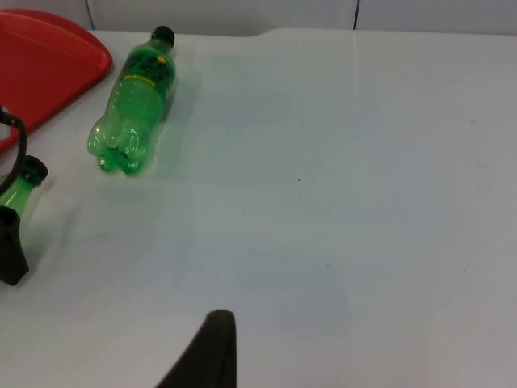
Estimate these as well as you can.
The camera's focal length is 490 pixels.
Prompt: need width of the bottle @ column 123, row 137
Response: Approximately 60 mm

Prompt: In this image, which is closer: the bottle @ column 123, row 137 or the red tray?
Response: The bottle

